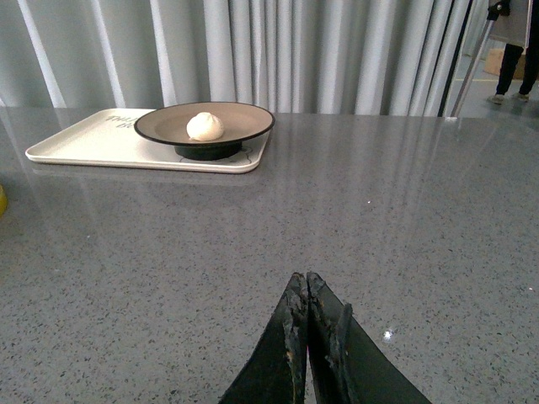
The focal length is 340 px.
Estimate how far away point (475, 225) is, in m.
0.379
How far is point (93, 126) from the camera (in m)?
0.675
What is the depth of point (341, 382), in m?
0.063
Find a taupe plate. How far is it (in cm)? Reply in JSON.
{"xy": [246, 121], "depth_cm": 60.1}
